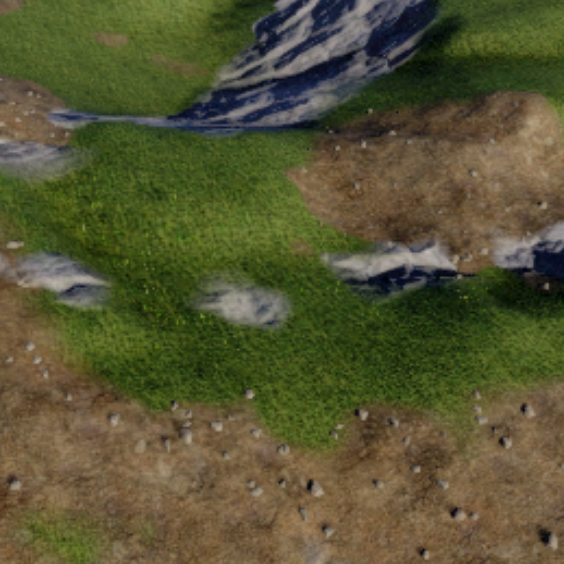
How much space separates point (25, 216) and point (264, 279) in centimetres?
744

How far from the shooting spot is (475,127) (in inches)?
1102

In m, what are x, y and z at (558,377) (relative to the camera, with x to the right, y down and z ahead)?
(6.87, 2.26, 20.03)

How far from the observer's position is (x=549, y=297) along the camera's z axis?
22553 mm

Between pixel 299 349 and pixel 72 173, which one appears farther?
pixel 72 173

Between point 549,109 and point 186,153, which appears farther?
point 549,109

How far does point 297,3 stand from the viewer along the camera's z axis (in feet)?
127

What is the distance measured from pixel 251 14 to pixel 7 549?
111 ft

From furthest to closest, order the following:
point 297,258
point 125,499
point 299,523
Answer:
point 297,258 > point 299,523 > point 125,499

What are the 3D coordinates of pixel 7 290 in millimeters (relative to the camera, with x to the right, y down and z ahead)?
(-7089, 227, 17243)

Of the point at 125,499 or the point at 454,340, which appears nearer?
the point at 125,499

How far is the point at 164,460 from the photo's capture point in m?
15.7

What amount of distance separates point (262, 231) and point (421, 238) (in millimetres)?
5506

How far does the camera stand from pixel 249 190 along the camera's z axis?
2358 cm

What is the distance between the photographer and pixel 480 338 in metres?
20.4

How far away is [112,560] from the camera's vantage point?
13.9 m

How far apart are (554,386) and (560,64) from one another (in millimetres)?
16900

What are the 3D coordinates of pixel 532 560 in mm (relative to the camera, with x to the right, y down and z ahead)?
(5066, 5714, 16956)

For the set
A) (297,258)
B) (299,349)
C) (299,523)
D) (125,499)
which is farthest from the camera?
(297,258)

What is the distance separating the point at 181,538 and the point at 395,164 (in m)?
16.4

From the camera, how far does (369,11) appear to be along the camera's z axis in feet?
119

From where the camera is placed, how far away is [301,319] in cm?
2043

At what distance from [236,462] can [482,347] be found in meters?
7.67
